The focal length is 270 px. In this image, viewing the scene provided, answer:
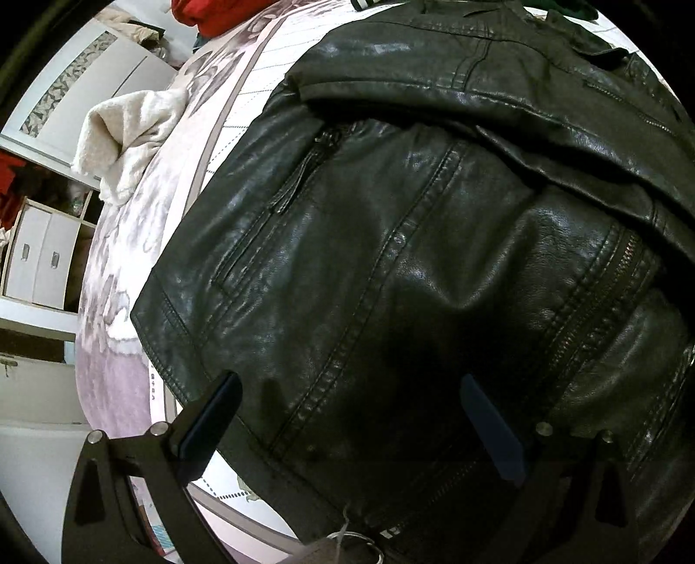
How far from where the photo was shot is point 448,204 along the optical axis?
0.482 feet

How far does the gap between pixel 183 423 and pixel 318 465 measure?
100 mm

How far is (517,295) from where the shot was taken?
120mm

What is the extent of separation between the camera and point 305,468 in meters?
0.140

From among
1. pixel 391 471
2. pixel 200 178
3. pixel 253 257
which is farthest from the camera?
pixel 200 178

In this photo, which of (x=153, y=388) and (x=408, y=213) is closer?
(x=408, y=213)

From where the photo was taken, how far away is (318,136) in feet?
0.630

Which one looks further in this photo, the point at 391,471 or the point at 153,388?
the point at 153,388

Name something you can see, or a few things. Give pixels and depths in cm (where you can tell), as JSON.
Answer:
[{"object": "black leather jacket", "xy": [413, 242], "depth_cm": 14.8}, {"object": "cream fleece garment", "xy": [130, 134]}]

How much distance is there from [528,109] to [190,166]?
1.195 feet

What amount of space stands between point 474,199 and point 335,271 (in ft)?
0.322

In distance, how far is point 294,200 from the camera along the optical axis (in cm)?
18.5

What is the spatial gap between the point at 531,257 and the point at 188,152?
41.4 cm

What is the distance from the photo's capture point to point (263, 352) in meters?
0.165

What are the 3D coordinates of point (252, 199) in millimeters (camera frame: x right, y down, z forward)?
(-76, -75, 192)

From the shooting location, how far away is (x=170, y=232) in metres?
0.258

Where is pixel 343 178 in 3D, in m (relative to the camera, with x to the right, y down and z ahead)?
(-0.004, -0.082, 0.176)

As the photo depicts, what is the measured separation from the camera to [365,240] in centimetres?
16.0
